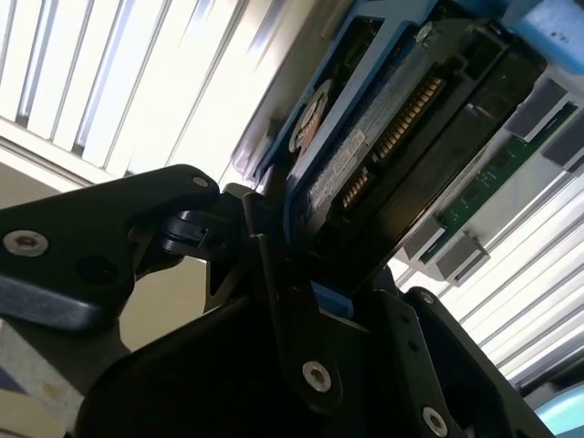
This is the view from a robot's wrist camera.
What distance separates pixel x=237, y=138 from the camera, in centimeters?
Estimated at 25.8 cm.
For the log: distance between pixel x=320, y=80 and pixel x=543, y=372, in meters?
~0.382 m
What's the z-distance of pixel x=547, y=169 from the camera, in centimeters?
25.3 cm from the camera.
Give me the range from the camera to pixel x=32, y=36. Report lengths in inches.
The camera is 9.1 in from pixel x=32, y=36.
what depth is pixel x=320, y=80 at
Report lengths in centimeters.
Around 19.0 cm.
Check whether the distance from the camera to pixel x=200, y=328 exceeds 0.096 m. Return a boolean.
false
